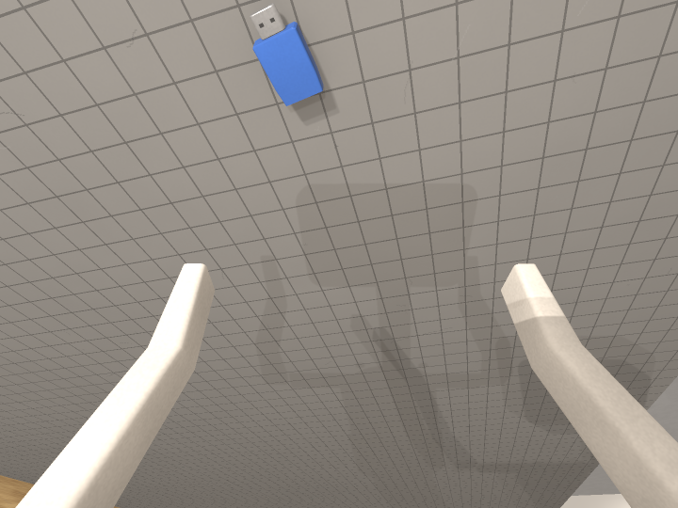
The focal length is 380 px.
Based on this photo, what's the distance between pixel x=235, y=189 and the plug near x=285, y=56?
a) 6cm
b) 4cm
a

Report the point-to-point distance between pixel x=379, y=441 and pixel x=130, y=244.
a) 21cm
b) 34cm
b

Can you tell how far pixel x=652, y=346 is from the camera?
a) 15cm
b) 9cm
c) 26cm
c

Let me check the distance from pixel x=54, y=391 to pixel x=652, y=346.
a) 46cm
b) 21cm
a

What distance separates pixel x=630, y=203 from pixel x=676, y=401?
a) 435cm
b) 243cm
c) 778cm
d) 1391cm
b

